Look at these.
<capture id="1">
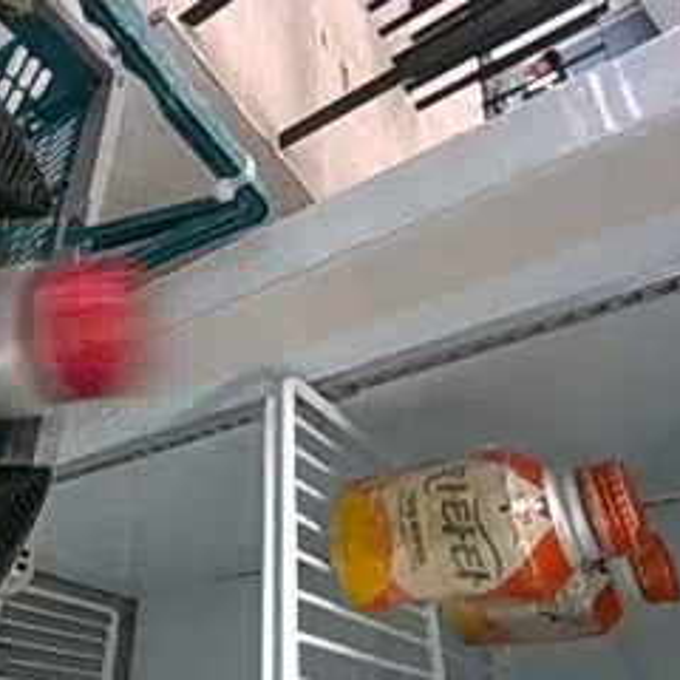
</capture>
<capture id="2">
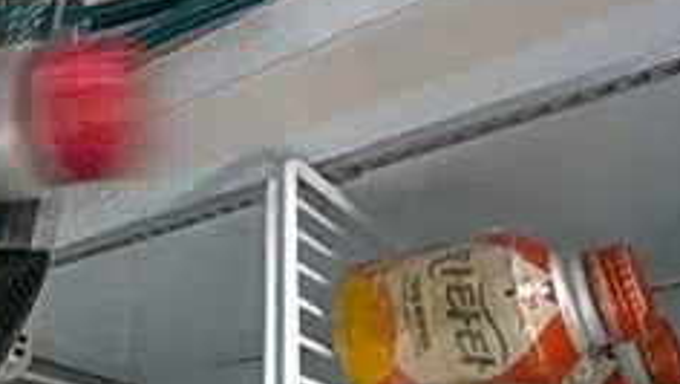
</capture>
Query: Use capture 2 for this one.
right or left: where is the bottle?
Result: right
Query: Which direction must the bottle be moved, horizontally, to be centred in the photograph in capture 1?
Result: left
